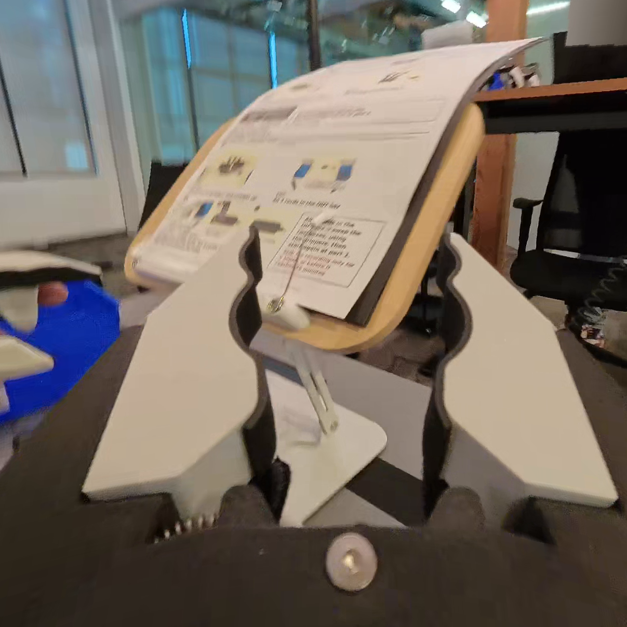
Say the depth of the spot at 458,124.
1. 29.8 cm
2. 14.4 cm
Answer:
1
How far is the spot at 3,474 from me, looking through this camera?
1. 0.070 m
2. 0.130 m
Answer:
1
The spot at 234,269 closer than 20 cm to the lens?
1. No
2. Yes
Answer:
2
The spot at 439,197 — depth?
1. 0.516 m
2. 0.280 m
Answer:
2
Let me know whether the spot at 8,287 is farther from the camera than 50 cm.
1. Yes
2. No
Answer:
2
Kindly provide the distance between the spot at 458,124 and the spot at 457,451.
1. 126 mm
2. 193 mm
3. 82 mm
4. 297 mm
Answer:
4
